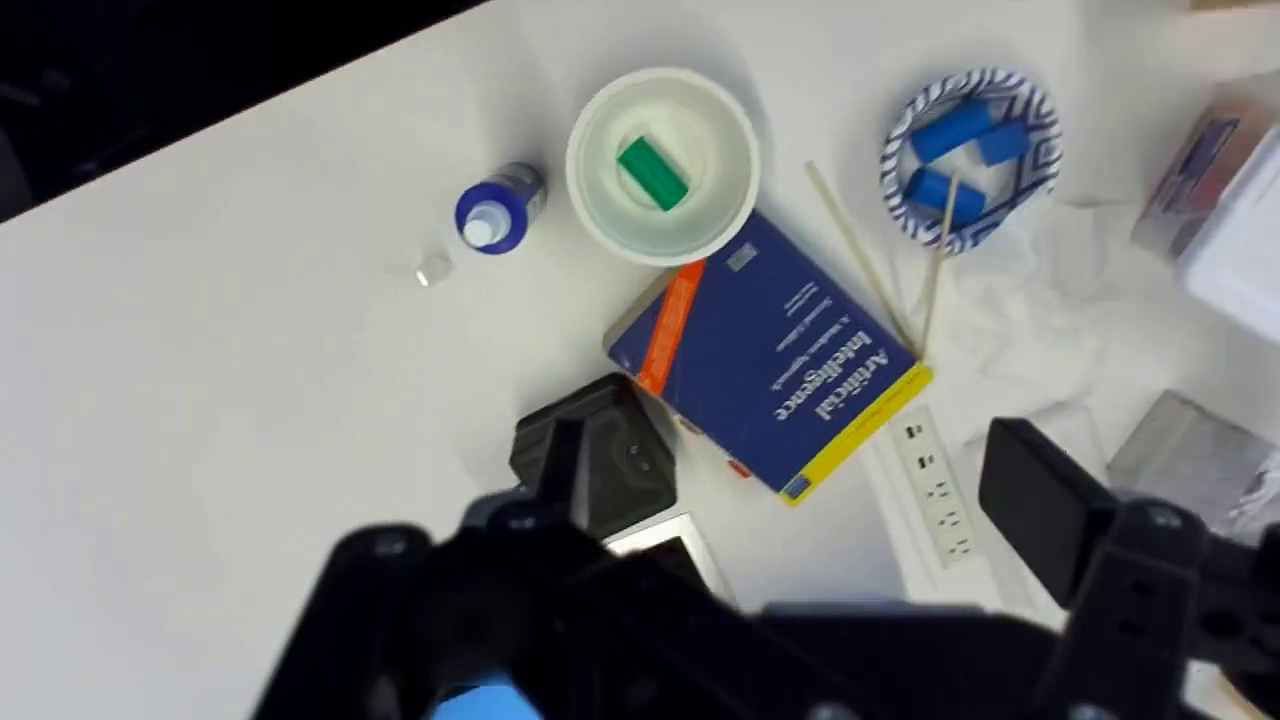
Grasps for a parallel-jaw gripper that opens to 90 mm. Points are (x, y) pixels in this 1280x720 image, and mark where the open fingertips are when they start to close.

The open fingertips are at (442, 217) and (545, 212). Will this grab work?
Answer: Yes

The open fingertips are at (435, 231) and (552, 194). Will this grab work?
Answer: Yes

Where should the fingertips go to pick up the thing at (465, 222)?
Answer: [[457, 176], [533, 247]]

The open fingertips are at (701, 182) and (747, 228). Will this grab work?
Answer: Yes

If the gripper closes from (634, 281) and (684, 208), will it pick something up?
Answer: Yes

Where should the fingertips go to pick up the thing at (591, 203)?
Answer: [[663, 207], [664, 282]]

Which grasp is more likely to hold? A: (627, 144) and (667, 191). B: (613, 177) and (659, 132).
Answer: B

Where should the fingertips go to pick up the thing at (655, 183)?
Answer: [[632, 192], [673, 152]]

